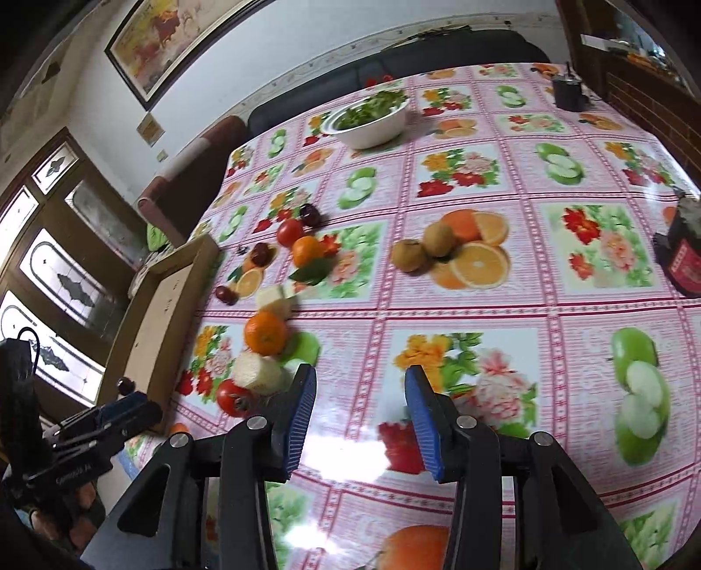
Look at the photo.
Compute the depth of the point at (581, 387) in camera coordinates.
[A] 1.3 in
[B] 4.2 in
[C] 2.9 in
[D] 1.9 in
B
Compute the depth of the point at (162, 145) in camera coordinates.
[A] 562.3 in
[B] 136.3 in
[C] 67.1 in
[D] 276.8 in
C
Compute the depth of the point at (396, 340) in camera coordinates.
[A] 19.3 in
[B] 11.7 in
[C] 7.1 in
C
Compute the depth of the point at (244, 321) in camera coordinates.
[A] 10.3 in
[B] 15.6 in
A
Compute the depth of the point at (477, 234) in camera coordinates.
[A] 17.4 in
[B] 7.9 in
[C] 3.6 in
B
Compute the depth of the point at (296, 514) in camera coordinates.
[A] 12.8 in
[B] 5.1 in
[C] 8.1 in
B
